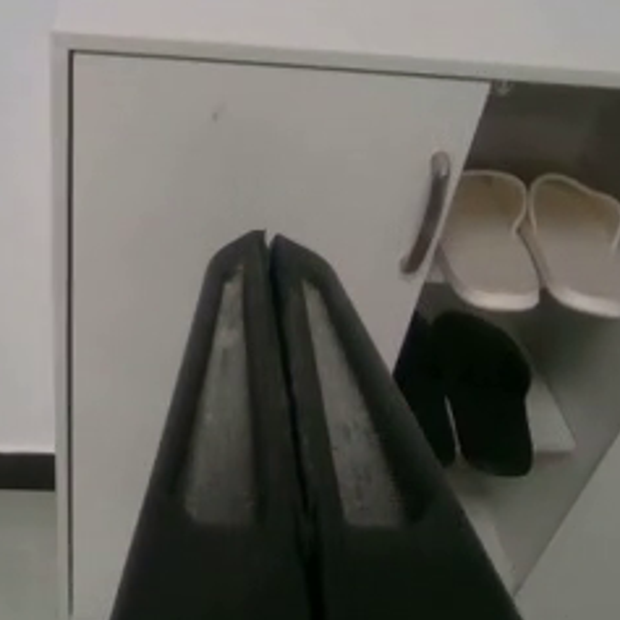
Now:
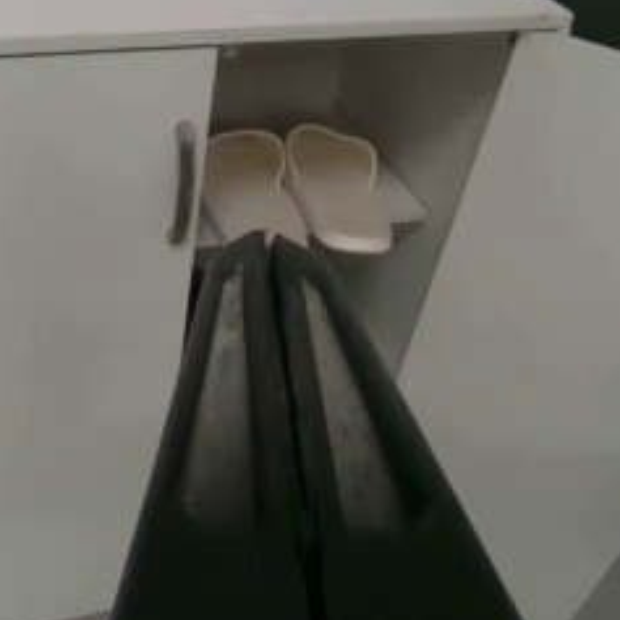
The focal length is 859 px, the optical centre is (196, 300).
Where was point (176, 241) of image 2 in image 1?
[408, 271]
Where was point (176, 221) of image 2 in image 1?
[413, 251]
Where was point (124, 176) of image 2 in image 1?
[369, 198]
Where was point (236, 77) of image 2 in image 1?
[483, 117]
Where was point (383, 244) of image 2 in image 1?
out of view
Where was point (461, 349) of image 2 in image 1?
out of view
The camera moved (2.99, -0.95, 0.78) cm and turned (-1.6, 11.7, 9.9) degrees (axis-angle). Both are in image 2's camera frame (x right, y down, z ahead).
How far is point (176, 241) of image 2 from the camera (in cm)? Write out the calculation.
In image 1: (408, 271)
Lens distortion: small
Without the rotation = (408, 271) rotated by (1.6, -11.7, -9.9) degrees = (220, 228)
Shift in x = 220 - 176 = 44 px
Pixels from centre = 220 - 196 = 24 px
Depth = (focal length * move right - pixels from centre * move ahead) / shift = (859 * 2.99 - 24 * 0.78) / 44 = (2568.41 - 18.72) / 44 = 2549.69 / 44 = 57.9 cm
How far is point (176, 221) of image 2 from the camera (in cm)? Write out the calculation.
In image 1: (413, 251)
Lens distortion: small
Without the rotation = (413, 251) rotated by (1.6, -11.7, -9.9) degrees = (221, 208)
Shift in x = 221 - 176 = 45 px
Pixels from centre = 221 - 196 = 25 px
Depth = (focal length * move right - pixels from centre * move ahead) / shift = (859 * 2.99 - 25 * 0.78) / 45 = (2568.41 - 19.5) / 45 = 2548.91 / 45 = 56.6 cm
